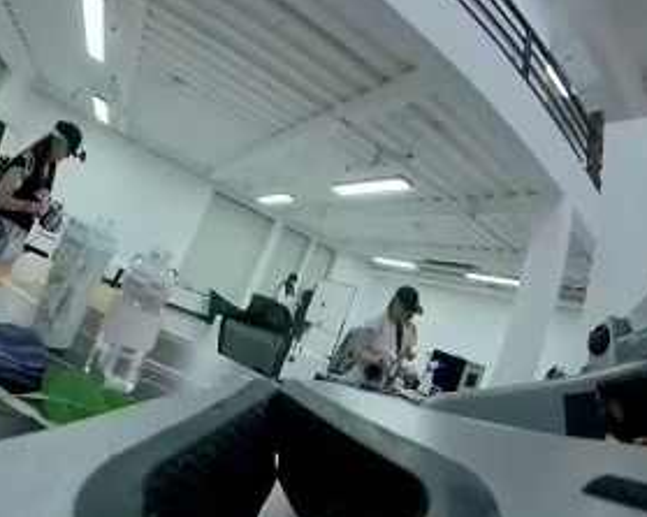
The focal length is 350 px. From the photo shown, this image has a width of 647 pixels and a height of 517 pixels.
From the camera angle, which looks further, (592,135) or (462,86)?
(592,135)

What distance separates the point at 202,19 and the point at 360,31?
1.289 meters

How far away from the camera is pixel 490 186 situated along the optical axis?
11.081 ft

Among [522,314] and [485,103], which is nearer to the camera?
[485,103]

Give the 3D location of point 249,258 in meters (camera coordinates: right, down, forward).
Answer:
(-1.349, 0.014, 6.305)

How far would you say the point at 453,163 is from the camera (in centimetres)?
322.3

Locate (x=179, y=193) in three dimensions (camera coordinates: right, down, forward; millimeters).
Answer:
(-2592, -1151, 5888)

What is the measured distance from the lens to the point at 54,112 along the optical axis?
447.4 centimetres

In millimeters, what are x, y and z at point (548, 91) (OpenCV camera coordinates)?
(2067, -1422, 2710)

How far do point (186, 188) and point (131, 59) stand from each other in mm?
3071

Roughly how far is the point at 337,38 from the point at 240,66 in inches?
43.10

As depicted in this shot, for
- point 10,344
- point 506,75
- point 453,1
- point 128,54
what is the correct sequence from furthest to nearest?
point 128,54
point 506,75
point 453,1
point 10,344

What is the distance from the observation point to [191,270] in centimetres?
587.3

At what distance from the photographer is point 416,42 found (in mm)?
1636

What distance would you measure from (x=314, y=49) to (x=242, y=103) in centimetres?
137.8

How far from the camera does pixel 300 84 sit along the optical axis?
9.189ft

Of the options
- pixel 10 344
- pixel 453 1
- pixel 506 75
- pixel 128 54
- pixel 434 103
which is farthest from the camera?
pixel 128 54

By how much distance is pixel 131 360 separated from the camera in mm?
416

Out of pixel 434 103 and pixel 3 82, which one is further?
pixel 3 82

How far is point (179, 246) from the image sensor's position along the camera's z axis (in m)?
5.958

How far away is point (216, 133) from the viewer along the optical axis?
4396 millimetres

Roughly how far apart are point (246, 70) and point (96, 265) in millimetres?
2931

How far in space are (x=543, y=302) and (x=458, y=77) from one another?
174.9 centimetres
